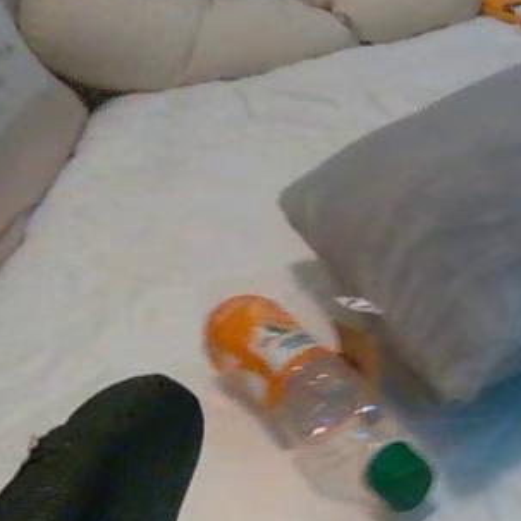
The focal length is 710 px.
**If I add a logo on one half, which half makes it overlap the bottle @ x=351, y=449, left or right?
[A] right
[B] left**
[A]

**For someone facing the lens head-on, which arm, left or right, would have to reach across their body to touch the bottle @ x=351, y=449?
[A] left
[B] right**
[B]

